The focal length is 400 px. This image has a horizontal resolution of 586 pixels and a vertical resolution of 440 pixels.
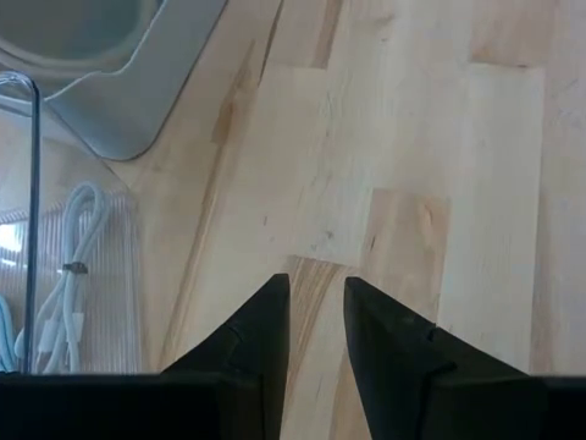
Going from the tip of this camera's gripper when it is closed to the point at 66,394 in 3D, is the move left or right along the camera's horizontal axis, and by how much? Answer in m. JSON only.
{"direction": "left", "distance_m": 0.027}

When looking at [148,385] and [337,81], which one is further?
[337,81]

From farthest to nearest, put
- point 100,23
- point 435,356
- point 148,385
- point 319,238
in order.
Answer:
point 100,23 → point 319,238 → point 435,356 → point 148,385

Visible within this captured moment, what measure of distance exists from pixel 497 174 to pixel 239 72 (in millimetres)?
179

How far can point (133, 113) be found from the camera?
0.788 ft

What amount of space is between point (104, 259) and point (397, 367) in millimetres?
228

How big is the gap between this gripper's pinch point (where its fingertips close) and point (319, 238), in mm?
121

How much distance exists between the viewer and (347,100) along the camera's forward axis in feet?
0.839

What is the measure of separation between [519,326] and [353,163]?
0.124 m

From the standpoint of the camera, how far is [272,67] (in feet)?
0.899

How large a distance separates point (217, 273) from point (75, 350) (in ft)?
0.309

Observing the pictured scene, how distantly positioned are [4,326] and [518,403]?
282mm

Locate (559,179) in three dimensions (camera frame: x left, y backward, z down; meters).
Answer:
(-0.145, -0.217, -0.022)

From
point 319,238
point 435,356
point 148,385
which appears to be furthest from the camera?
point 319,238

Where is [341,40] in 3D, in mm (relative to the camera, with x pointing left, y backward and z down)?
(-33, -271, -122)

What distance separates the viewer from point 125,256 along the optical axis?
24.7 cm

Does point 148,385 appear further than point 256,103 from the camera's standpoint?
No

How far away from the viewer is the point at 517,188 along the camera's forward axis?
0.220 m

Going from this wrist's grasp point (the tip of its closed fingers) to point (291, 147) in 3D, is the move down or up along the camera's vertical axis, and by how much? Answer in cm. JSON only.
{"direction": "up", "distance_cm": 6.6}

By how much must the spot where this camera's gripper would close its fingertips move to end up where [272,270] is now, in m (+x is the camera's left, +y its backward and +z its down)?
(0.018, -0.120, 0.009)

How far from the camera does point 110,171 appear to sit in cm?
26.9

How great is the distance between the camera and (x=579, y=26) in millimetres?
244

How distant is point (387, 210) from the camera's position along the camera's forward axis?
22.9 cm

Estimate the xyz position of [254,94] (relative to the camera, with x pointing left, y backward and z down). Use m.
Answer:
(0.026, -0.270, -0.085)

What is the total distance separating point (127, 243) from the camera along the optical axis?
25.0cm

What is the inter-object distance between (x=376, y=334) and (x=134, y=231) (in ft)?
0.693

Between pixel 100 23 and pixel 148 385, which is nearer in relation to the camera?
pixel 148 385
